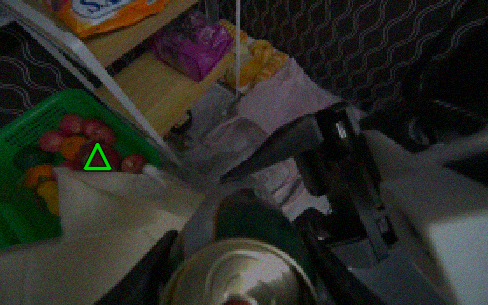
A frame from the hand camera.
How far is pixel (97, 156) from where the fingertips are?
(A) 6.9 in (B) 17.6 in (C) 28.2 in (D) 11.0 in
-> (B)
